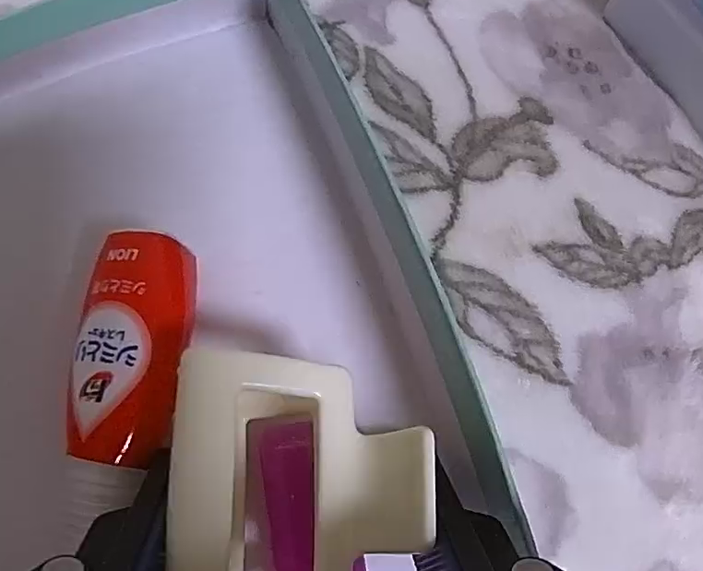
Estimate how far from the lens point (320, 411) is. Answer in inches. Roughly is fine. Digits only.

4

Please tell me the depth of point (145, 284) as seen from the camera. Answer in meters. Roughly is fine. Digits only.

0.12

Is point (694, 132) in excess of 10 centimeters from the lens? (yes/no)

Yes.

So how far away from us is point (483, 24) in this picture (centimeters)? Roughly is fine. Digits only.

18

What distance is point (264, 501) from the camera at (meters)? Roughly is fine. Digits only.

0.10

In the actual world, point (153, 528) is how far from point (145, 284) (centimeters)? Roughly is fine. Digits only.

5

